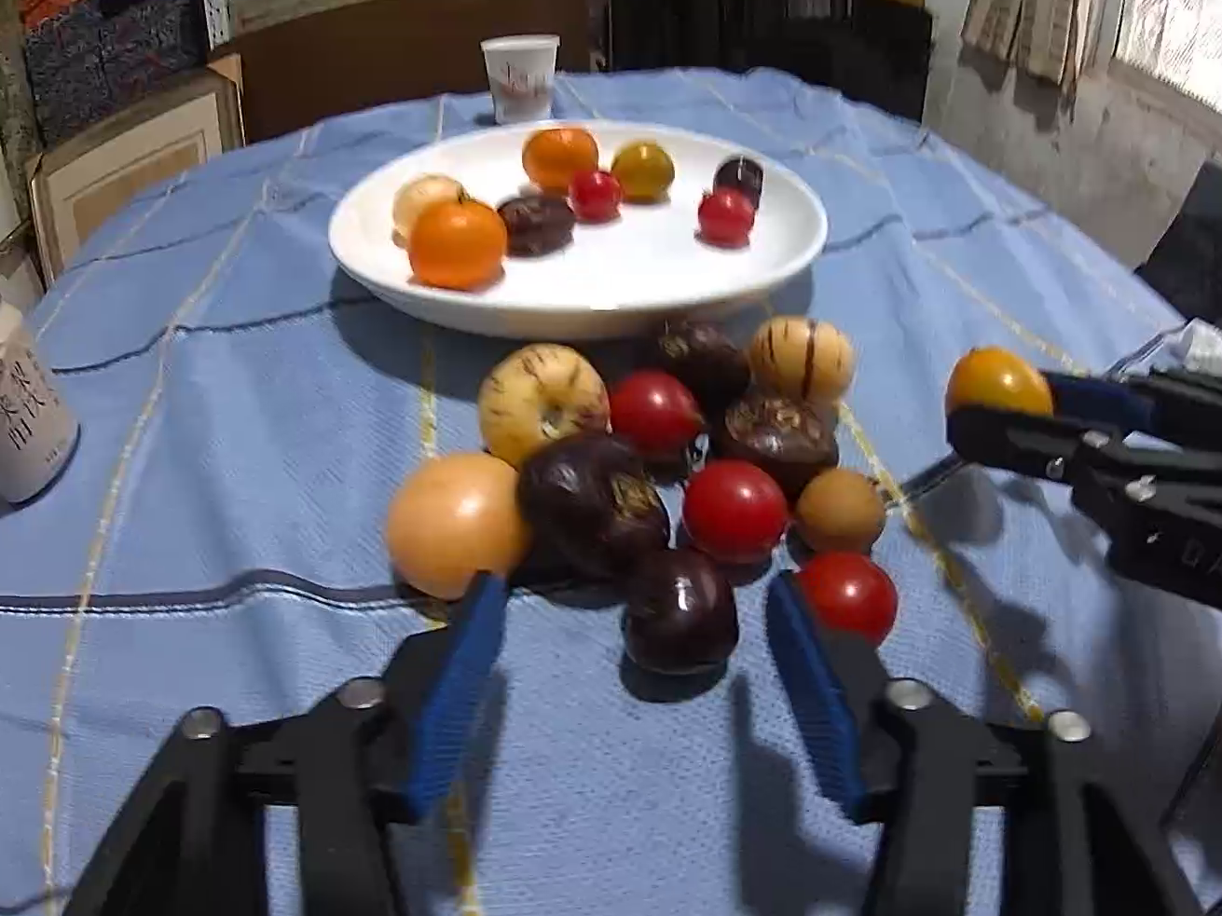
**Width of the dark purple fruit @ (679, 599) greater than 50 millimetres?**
No

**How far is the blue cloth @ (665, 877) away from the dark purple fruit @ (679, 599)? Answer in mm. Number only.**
69

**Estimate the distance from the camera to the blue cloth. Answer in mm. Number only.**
104

